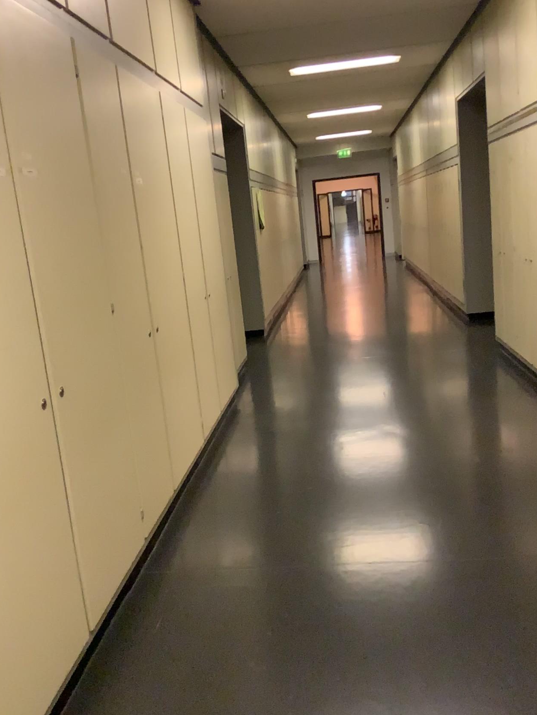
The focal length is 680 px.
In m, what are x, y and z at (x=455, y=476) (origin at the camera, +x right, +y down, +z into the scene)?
(0.96, 0.61, 3.51)

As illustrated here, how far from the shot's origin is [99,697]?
216 centimetres

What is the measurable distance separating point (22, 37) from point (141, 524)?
1.91 m

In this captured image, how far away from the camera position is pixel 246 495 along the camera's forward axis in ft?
11.7

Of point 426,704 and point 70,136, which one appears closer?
point 426,704

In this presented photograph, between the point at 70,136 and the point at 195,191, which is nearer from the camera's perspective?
the point at 70,136

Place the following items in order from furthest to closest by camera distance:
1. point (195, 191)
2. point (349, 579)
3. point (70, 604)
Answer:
point (195, 191) → point (349, 579) → point (70, 604)

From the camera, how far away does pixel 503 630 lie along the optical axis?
227 cm

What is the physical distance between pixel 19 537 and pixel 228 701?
2.69 ft

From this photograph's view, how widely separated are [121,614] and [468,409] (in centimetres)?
276

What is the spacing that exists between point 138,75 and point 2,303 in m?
1.93

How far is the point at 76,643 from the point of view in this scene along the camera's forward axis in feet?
7.15

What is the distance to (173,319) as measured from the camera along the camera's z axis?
3549 mm

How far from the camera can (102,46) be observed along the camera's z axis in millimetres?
2797

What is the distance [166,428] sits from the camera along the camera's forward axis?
336 centimetres

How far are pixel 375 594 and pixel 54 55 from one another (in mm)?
2233

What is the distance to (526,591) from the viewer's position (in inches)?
96.8

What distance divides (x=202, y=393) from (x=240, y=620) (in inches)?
75.8

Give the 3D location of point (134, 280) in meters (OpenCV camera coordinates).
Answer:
(-0.59, -0.34, 2.97)

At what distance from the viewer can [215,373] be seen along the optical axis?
4741 millimetres

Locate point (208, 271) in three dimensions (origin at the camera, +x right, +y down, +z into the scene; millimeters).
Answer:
(-411, -594, 4649)

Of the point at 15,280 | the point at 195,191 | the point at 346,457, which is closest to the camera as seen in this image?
the point at 15,280

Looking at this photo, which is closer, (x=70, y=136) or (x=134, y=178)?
(x=70, y=136)
